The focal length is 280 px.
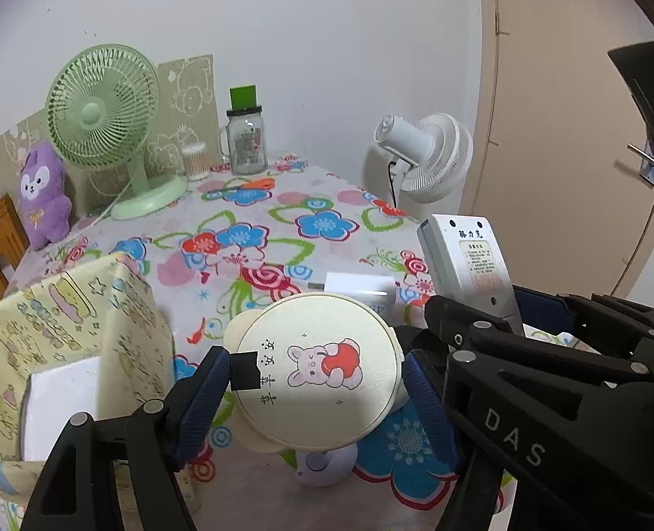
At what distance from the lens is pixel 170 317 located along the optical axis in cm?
24.0

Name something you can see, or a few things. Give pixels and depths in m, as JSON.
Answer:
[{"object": "round cream box", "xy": [319, 368], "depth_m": 0.111}]

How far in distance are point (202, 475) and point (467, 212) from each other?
1.389 m

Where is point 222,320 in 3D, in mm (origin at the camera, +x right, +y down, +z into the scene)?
(-96, 50, 241)

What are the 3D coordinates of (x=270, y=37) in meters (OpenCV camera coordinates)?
(-0.127, -0.554, 0.503)

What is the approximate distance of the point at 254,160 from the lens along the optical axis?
52.8cm

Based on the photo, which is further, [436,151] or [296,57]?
[436,151]

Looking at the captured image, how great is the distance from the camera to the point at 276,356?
0.376 ft

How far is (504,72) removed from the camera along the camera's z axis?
761 millimetres

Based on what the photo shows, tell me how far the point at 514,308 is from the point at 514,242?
3.913 feet

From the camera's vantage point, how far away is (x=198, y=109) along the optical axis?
524 mm

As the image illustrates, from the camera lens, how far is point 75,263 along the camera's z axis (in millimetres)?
313

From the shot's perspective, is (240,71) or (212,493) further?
(240,71)

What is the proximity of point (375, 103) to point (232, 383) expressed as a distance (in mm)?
878

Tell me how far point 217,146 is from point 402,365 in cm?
65.8

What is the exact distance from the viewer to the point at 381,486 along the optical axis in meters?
0.133

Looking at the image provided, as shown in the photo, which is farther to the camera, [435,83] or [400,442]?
[435,83]

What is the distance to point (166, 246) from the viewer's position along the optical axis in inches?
13.13
